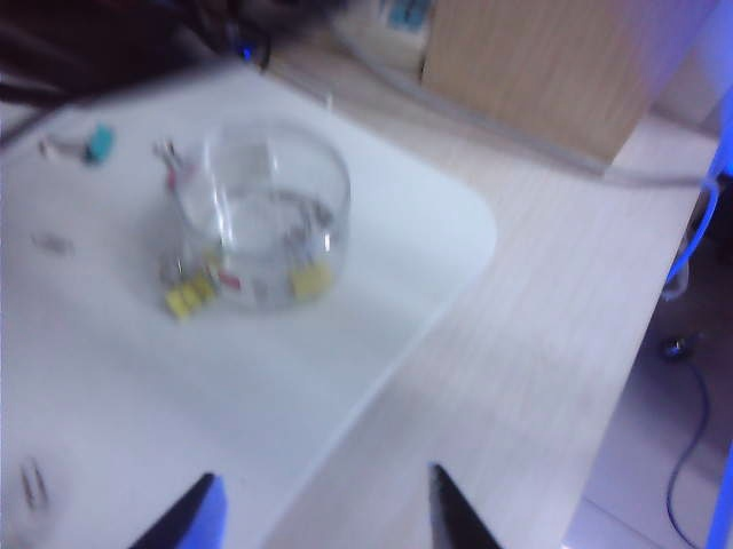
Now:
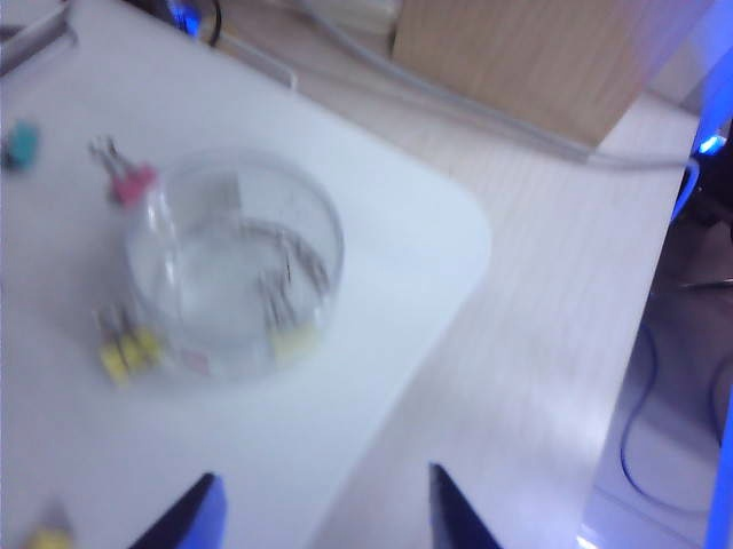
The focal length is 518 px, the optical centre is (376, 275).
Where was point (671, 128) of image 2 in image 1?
[689, 149]
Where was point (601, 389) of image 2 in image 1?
[604, 383]
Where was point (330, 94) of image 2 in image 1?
[363, 114]
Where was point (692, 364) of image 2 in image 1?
out of view
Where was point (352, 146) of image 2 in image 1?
[374, 152]
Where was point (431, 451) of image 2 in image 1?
[433, 425]
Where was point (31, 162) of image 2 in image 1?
[106, 157]
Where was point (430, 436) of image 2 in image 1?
[433, 412]
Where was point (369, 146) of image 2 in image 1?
[389, 152]
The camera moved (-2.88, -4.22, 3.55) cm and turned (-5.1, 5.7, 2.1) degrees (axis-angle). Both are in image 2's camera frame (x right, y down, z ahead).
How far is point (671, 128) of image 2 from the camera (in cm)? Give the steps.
Same point in image 1: (689, 149)
Lens distortion: small
Without the rotation = (689, 149) rotated by (5.1, -5.7, -2.1) degrees = (624, 97)
Shift in x = 624 - 671 = -47 px
Pixels from centre = 624 - 376 = 248 px
Depth = (focal length · move right - pixels from centre · move ahead) / shift = (518 · (-2.88) - 248 · 3.55) / (-47) = (-1491.84 - 880.4) / (-47) = -2372.24 / (-47) = 50.5 cm
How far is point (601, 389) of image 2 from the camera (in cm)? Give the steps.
Same point in image 1: (604, 383)
Lens distortion: small
Without the rotation = (604, 383) rotated by (5.1, -5.7, -2.1) degrees = (545, 325)
Shift in y = 325 - 389 = -64 px
Pixels from centre = 325 - 275 = 50 px
Depth = (focal length · move down - pixels from centre · move ahead) / shift = (518 · (-4.22) - 50 · 3.55) / (-64) = (-2185.96 - 177.5) / (-64) = -2363.46 / (-64) = 36.9 cm
